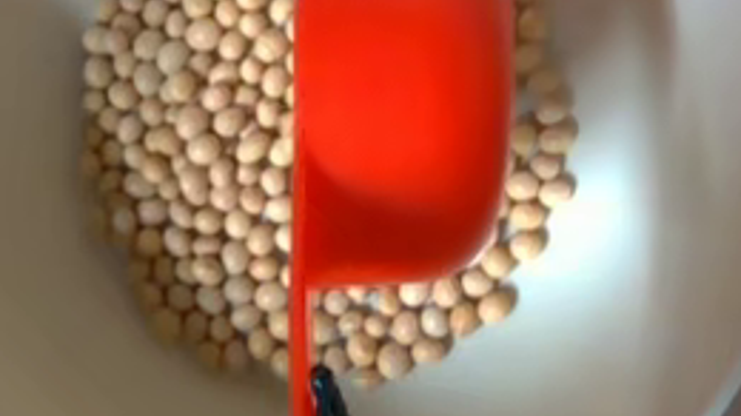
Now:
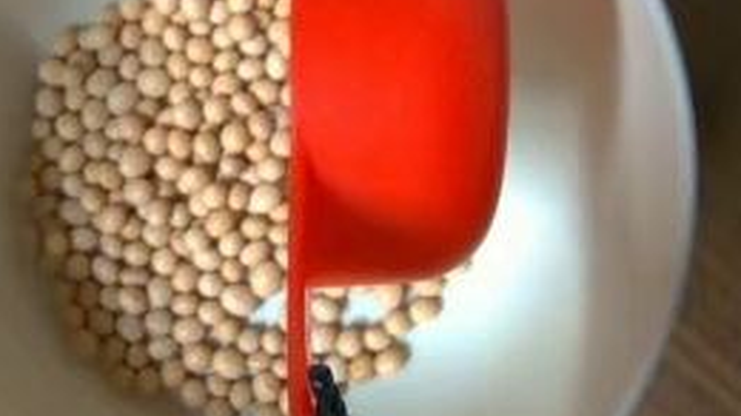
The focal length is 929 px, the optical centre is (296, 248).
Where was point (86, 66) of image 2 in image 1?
[132, 29]
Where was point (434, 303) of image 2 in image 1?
[538, 237]
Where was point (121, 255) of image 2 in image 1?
[191, 223]
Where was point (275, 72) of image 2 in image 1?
hidden
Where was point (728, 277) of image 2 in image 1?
out of view
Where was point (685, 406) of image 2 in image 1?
out of view
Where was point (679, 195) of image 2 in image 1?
out of view
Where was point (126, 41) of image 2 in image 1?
out of view
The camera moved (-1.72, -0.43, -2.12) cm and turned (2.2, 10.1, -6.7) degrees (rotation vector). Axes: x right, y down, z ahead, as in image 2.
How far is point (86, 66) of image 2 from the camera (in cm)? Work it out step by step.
Same point in image 1: (132, 29)
Lens distortion: small
Without the rotation = (132, 29) rotated by (-2.2, -10.1, 6.7) degrees = (-15, 29)
Disparity in x = -15 − 86 = -101 px
Pixels from centre = -15 − 296 = -311 px
Depth = (focal length × move right − pixels from centre × move ahead) / disparity = (929 × (-1.72) − (-311) × (-2.12)) / (-101) = (-1597.88 − 659.32) / (-101) = -2257.2 / (-101) = 22.3 cm
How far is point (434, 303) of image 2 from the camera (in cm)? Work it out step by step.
Same point in image 1: (538, 237)
Lens distortion: small
Without the rotation = (538, 237) rotated by (-2.2, -10.1, 6.7) degrees = (367, 291)
Disparity in x = 367 − 434 = -67 px
Pixels from centre = 367 − 296 = 71 px
Depth = (focal length × move right − pixels from centre × move ahead) / disparity = (929 × (-1.72) − 71 × (-2.12)) / (-67) = (-1597.88 − (-150.52)) / (-67) = -1447.36 / (-67) = 21.6 cm
